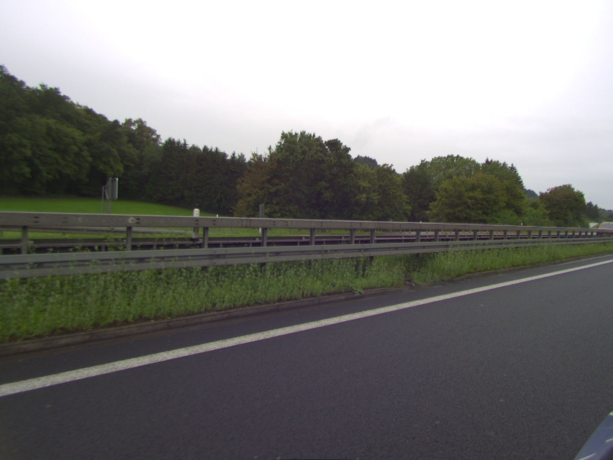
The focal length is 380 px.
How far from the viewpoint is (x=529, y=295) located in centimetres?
823

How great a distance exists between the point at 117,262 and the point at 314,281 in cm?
377

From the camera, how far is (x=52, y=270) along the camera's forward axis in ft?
17.6

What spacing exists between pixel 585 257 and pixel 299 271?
59.8 feet

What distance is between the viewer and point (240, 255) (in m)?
7.31

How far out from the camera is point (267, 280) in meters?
7.36

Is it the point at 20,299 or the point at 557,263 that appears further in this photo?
the point at 557,263

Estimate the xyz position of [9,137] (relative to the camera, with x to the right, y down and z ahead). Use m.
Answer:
(-61.57, -18.47, 80.33)

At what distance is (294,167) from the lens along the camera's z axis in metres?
35.6

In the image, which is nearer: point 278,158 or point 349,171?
point 278,158

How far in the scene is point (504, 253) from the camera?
14.3m

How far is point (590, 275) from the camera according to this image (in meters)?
11.8

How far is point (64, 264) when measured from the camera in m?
5.55

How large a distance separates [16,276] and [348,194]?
124 ft

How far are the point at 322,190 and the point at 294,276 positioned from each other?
1137 inches

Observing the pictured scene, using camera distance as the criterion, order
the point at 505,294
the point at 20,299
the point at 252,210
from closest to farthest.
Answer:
the point at 20,299, the point at 505,294, the point at 252,210

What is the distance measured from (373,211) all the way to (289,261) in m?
34.1

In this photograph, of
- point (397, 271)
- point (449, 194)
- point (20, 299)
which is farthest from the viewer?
point (449, 194)

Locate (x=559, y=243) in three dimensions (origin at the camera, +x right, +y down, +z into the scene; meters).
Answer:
(12.22, 0.64, 18.05)

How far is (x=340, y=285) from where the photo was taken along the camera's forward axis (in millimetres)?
8063

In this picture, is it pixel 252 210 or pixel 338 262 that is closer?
pixel 338 262

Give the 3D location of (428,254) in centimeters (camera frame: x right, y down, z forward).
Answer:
(379, 74, 1173)

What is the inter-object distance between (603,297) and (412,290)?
4.04 m
